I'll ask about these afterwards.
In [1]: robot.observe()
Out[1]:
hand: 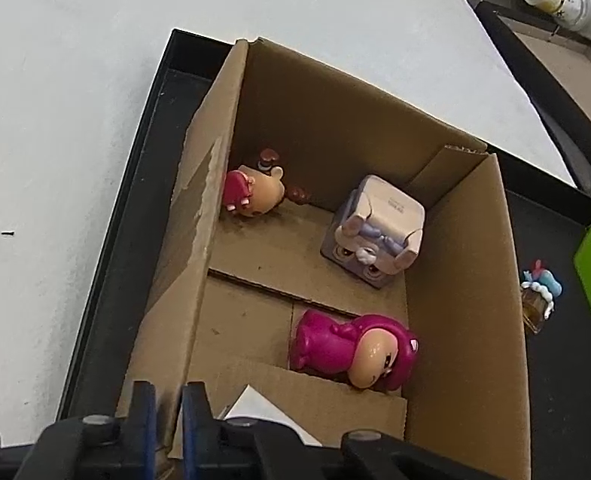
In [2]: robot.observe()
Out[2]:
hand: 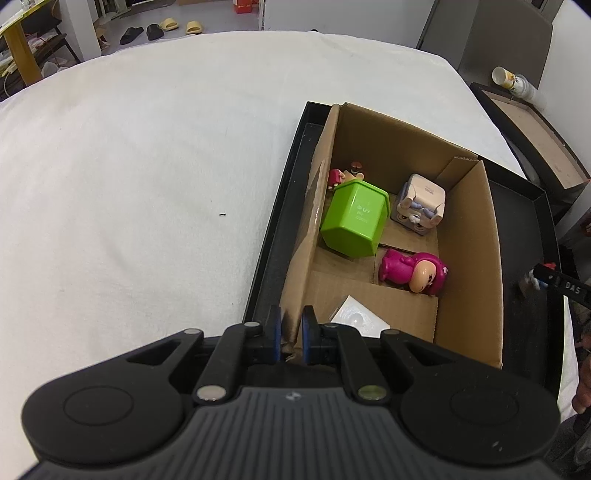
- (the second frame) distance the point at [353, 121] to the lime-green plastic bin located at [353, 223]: 0.09 meters
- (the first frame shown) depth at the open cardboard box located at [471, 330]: 0.27 meters
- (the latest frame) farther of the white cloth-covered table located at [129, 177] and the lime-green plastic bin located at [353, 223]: the white cloth-covered table
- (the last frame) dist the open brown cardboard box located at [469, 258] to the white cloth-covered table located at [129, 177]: 0.37 meters
